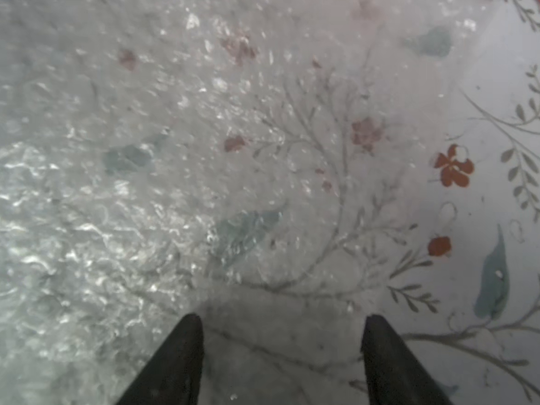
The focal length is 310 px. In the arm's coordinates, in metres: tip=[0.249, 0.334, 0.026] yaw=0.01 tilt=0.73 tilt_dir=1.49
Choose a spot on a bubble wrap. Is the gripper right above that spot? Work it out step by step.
Bubble wrap: at (150, 78)
Going straight down, the gripper lands at: (283, 328)
Gap right in the image ≈ -0.051 m
Gap up in the image ≈ 0.081 m
Image right, in the arm's axes = (cos(yaw), sin(yaw)) = (cos(0.01), sin(0.01)) = (1.000, 0.010)
Image up, in the arm's axes = (-sin(yaw), cos(yaw)) = (-0.010, 1.000)
Move = gap right * image right + gap up * image up = -0.051 * (1.000, 0.010) + 0.081 * (-0.010, 1.000) = (-0.052, 0.080) m
New position = tip + move = (0.249, 0.334) + (-0.052, 0.080) = (0.197, 0.414) m
Length of the move = sqrt((-0.052)^2 + 0.080^2) = 0.095 m
Lined up (within 0.02 m)? 0.095 >= 0.02, so no
